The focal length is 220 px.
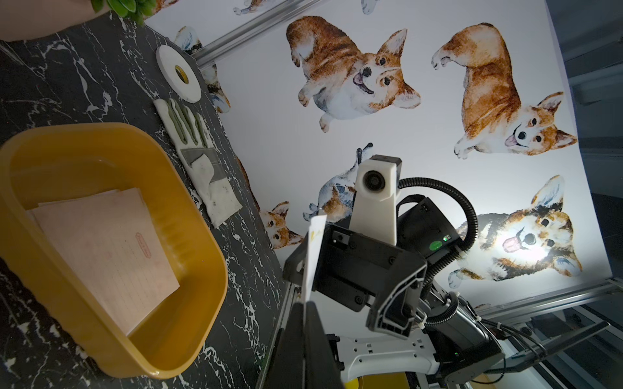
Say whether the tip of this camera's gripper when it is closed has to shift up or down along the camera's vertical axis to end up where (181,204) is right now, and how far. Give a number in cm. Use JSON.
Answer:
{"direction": "up", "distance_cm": 3.2}

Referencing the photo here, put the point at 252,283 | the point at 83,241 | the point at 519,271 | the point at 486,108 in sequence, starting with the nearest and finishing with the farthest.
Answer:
1. the point at 83,241
2. the point at 252,283
3. the point at 486,108
4. the point at 519,271

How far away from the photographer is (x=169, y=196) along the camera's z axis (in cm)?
28.9

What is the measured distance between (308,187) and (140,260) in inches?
19.64

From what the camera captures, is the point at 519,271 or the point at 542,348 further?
the point at 519,271

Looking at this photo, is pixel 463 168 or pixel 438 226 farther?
pixel 463 168

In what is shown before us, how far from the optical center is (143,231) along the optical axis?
0.266 metres

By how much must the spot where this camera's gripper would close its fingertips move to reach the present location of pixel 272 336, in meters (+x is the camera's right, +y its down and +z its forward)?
(-0.076, 0.274, 0.418)

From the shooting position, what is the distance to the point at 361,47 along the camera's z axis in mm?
625

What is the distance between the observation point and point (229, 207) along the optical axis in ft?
1.698

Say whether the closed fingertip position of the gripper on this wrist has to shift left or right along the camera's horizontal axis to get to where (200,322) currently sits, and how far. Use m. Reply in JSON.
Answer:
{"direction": "left", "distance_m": 0.127}

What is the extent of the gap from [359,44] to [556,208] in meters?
0.729

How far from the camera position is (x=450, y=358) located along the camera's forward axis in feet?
1.331

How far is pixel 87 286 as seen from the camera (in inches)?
7.90

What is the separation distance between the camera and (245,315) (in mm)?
444

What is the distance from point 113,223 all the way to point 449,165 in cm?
76.8

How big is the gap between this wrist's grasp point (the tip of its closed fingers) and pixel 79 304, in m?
0.186

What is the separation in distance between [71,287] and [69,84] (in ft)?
0.806

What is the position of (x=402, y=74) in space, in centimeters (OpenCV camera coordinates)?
(28.1, -31.2, 62.6)

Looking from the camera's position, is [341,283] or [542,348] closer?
[341,283]

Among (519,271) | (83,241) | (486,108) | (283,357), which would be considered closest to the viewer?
(283,357)

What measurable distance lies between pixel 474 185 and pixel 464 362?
45.4 centimetres

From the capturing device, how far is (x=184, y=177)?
0.405 m

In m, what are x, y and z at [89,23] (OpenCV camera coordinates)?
(-0.321, -0.233, 0.324)

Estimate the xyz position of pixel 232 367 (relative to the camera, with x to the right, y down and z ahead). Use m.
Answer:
(-0.120, 0.278, 0.364)

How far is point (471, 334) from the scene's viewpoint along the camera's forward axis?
0.371 m

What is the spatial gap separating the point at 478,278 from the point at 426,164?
379 millimetres
